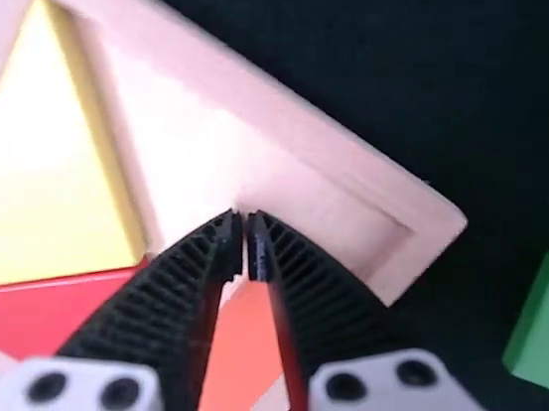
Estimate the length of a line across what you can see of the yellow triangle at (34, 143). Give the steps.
Actual span ≈ 6.8 cm
Opposite edges: (19, 32), (54, 277)
Span in the image = sqrt((54 - 19)^2 + (277 - 32)^2) = 247 px
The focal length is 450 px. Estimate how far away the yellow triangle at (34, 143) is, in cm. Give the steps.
Depth = focal length * actual span / span in the image = 450 * 6.8 / 247 = 12.4 cm
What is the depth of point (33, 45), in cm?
10.8
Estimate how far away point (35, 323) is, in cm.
13.7
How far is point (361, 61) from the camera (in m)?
0.11
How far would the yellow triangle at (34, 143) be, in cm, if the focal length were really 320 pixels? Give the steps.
Depth = focal length * actual span / span in the image = 320 * 6.8 / 247 = 8.8 cm
